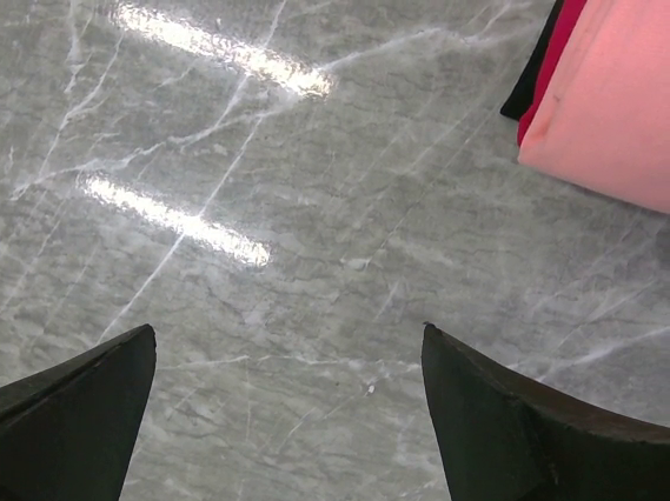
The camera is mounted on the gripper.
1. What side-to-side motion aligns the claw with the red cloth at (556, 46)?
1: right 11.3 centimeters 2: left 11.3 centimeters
1
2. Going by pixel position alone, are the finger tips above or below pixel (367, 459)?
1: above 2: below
1
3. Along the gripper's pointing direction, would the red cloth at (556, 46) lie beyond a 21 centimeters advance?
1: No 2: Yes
1
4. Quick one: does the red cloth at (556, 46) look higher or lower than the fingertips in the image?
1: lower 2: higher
2
